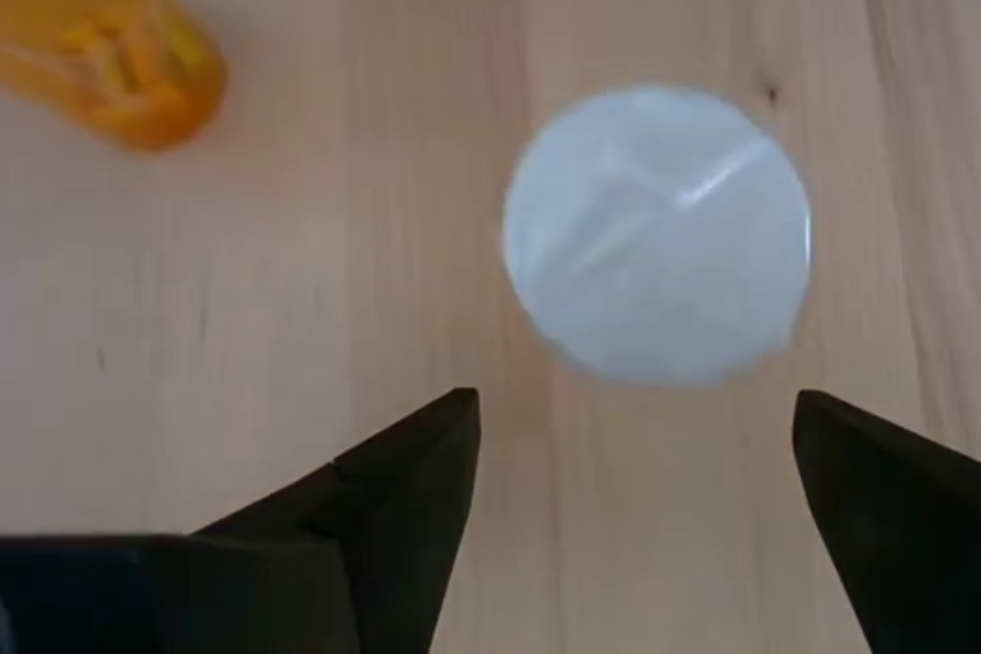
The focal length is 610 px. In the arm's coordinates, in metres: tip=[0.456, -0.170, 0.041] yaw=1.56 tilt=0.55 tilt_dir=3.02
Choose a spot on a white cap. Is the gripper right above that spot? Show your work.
White cap: at (658, 222)
Spot straight below the gripper: (610, 432)
Offset right in the image: about -0.001 m
Offset up in the image: about 0.027 m
Image right, in the arm's axes = (cos(yaw), sin(yaw)) = (cos(1.56), sin(1.56)) = (0.011, 1.000)
Image up, in the arm's axes = (-sin(yaw), cos(yaw)) = (-1.000, 0.011)
Move = offset right * image right + offset up * image up = -0.001 * (0.011, 1.000) + 0.027 * (-1.000, 0.011) = (-0.027, -0.001) m
Target = tip + move = (0.456, -0.170) + (-0.027, -0.001) = (0.429, -0.171) m
Distance to move = sqrt((-0.027)^2 + (-0.001)^2) = 0.027 m
Lined up (within 0.02 m)? 0.027 >= 0.02, so no
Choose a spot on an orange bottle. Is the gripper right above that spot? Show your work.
Orange bottle: at (87, 42)
Spot straight below the gripper: (610, 432)
Offset right in the image: about -0.113 m
Offset up in the image: about 0.080 m
Image right, in the arm's axes = (cos(yaw), sin(yaw)) = (cos(1.56), sin(1.56)) = (0.011, 1.000)
Image up, in the arm's axes = (-sin(yaw), cos(yaw)) = (-1.000, 0.011)
Move = offset right * image right + offset up * image up = -0.113 * (0.011, 1.000) + 0.080 * (-1.000, 0.011) = (-0.081, -0.112) m
Target = tip + move = (0.456, -0.170) + (-0.081, -0.112) = (0.375, -0.282) m
Distance to move = sqrt((-0.081)^2 + (-0.112)^2) = 0.138 m
Lined up (within 0.02 m)? 0.138 >= 0.02, so no
